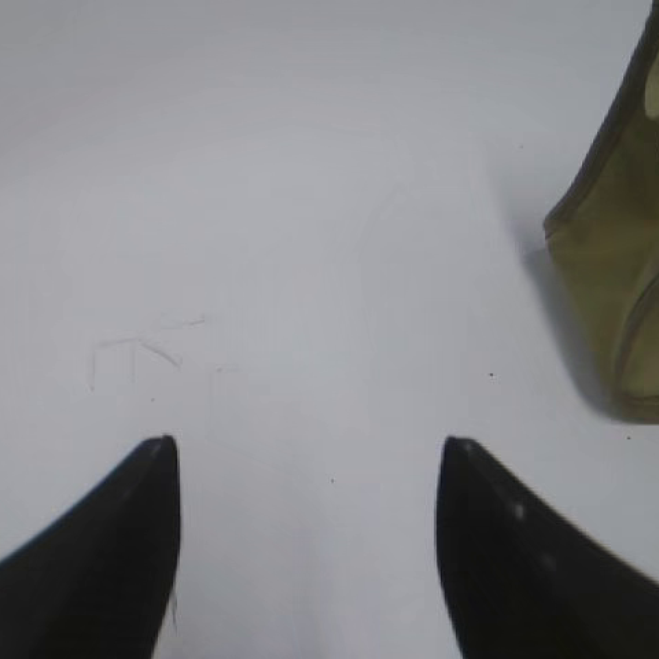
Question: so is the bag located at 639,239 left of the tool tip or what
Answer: No.

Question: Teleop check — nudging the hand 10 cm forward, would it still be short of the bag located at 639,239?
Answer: Yes.

